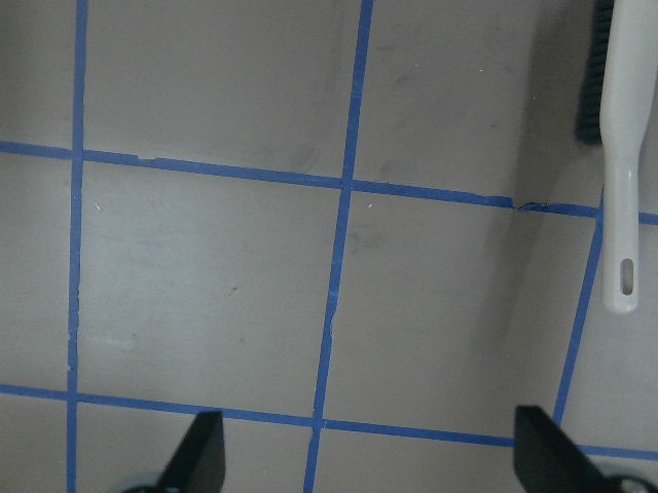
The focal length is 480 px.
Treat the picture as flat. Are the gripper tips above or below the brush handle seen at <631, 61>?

Below.

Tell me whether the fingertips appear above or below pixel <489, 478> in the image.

Above.

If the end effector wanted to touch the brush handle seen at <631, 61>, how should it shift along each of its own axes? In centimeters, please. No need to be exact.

Right: 21 centimetres, up: 18 centimetres and forward: 22 centimetres.

